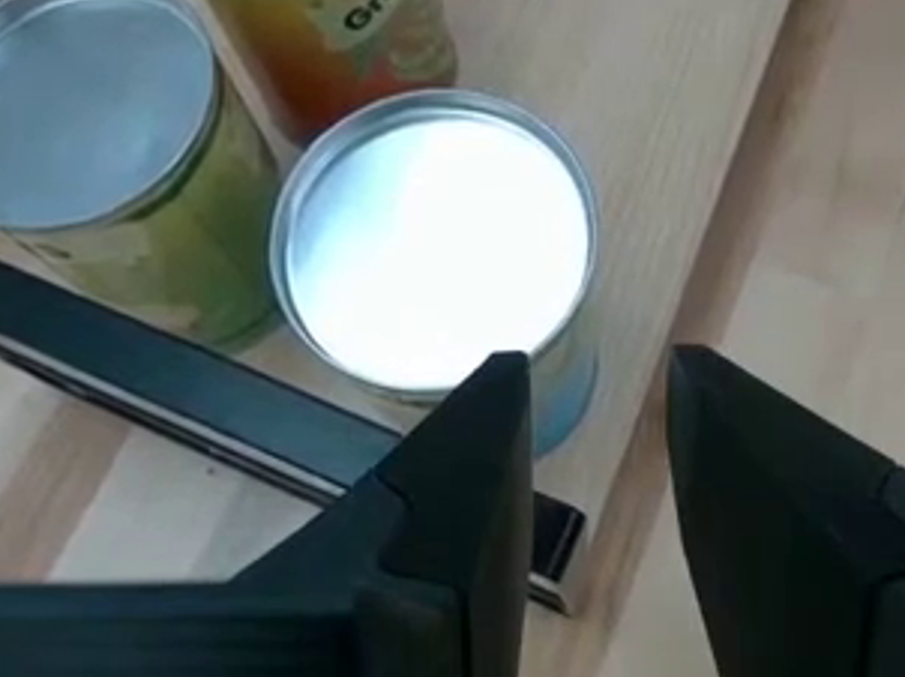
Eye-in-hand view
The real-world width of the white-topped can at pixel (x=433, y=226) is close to 6.9 centimeters.
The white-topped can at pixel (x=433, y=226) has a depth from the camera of 20.8 centimeters.
